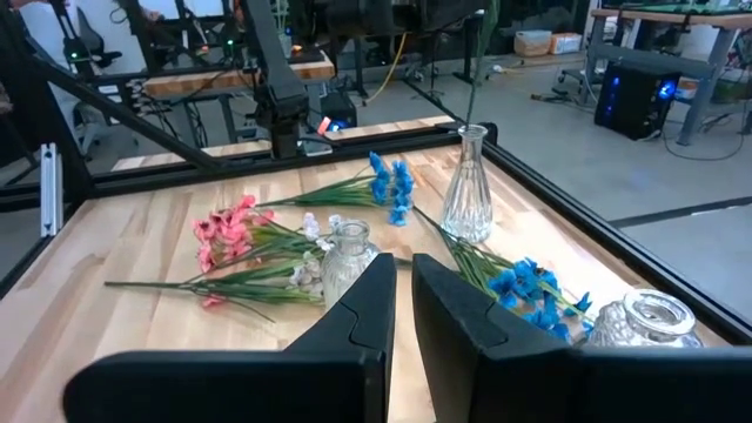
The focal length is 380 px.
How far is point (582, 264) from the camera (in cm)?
42.4
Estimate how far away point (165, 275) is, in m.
0.43
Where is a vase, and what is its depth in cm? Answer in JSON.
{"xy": [465, 213], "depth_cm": 44.1}
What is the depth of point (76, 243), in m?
0.49
